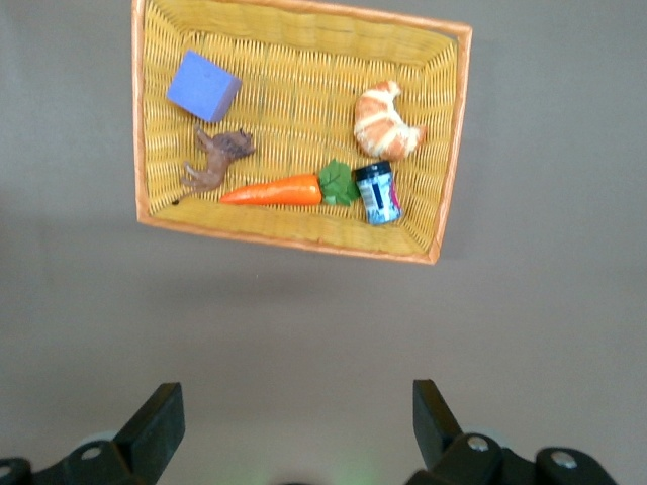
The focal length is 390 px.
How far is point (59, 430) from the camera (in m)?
0.635
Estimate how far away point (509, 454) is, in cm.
10.4
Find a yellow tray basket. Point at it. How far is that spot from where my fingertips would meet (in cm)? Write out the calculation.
Where the fingertips would meet: pixel (300, 386), depth ≈ 16.4 cm
Yellow tray basket: pixel (151, 121), depth ≈ 48.1 cm
Ahead = object depth - fingertip depth = 48.1 - 16.4 = 31.7 cm
Right of the fingertips ≈ -20.5 cm
Down from the fingertips ≈ -21.1 cm
Distance = sqrt(ahead^2 + right^2 + down^2) = sqrt(31.7^2 + (-20.5)^2 + (-21.1)^2) = 43.2 cm
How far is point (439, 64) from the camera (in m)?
0.475
